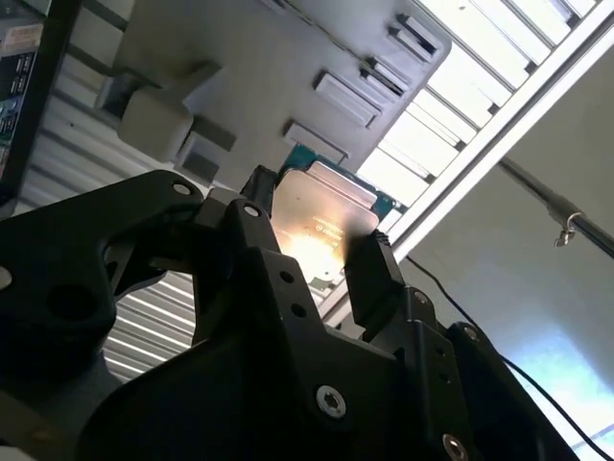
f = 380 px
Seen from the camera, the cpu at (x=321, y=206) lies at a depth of 0.14 metres.
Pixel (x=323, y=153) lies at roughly 0.33 metres from the camera.
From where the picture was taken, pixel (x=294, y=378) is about 0.06 metres away.
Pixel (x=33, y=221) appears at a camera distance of 0.07 metres.
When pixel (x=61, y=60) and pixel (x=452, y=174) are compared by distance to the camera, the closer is pixel (x=61, y=60).
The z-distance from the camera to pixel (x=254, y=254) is 0.09 metres.
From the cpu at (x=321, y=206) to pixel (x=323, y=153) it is 0.20 metres.
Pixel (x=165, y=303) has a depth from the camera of 0.44 metres.
